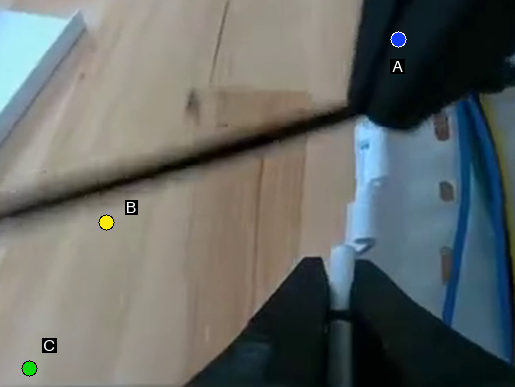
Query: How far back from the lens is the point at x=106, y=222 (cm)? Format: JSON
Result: {"result_cm": 17.8}
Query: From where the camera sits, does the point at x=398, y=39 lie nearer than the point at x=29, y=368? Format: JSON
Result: {"result": true}
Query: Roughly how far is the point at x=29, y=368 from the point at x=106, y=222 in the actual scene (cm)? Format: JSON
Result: {"result_cm": 5.0}
